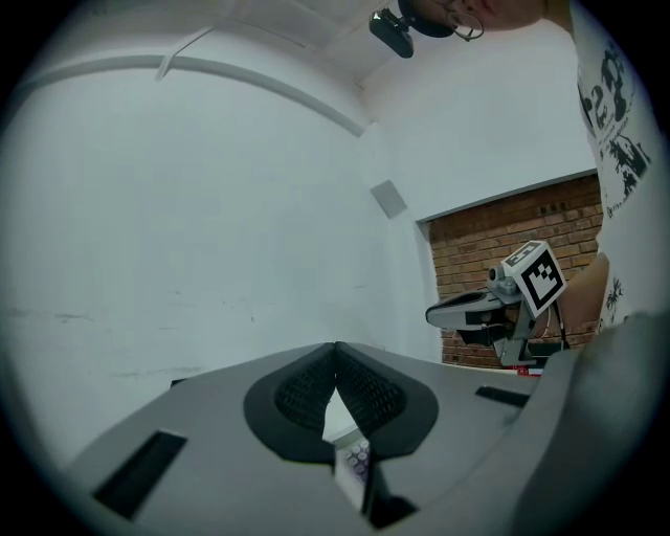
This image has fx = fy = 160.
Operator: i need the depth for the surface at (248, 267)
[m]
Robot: approximately 0.45 m
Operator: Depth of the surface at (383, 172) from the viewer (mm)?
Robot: approximately 921 mm
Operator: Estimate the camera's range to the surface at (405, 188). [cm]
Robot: approximately 94 cm
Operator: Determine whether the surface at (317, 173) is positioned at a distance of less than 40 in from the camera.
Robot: yes
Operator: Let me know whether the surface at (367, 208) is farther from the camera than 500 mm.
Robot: yes
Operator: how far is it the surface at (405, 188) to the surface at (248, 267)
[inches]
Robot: approximately 40 in
